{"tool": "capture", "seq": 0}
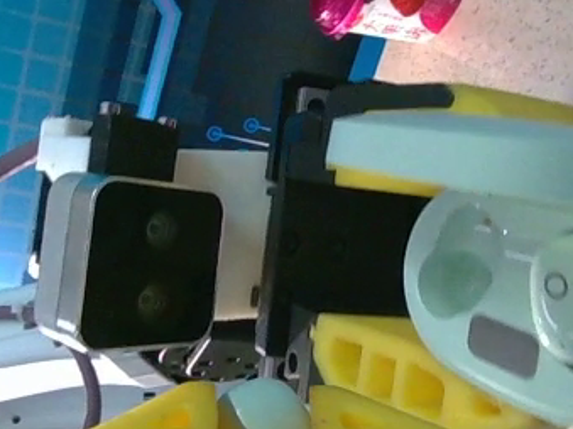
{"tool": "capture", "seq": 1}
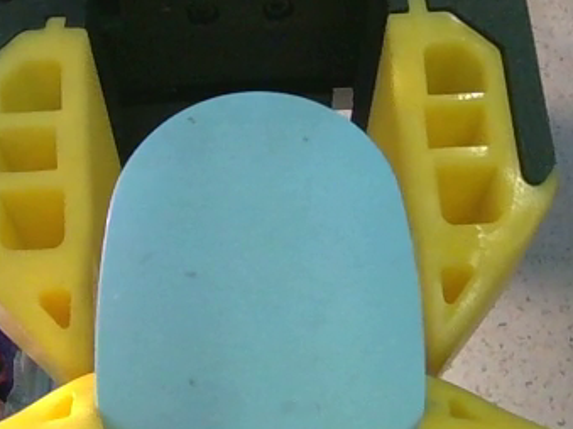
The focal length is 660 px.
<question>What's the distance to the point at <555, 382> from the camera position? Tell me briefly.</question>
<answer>35.5 centimeters.</answer>
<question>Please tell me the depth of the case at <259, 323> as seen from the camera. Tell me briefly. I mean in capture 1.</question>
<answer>Its depth is about 7.9 centimeters.</answer>
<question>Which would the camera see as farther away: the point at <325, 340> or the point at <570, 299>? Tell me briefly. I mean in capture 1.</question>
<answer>That would be the point at <570, 299>.</answer>
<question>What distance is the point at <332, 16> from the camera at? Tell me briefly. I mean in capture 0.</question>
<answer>It's roughly 55.5 centimeters from the lens.</answer>
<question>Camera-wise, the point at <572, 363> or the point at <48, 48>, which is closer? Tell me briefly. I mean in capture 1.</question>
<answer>That would be the point at <48, 48>.</answer>
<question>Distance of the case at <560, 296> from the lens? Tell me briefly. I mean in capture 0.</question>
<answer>It's about 11.3 centimeters away.</answer>
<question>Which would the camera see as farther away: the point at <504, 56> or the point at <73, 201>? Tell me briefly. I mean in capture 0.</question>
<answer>The point at <504, 56> is the more distant one.</answer>
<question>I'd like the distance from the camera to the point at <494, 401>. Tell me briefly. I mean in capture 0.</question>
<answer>The point at <494, 401> sits about 13.3 centimeters away.</answer>
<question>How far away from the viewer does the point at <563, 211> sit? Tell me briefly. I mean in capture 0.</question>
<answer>Around 11.6 centimeters.</answer>
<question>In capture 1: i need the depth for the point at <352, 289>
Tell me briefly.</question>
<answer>Somewhere near 8.1 centimeters.</answer>
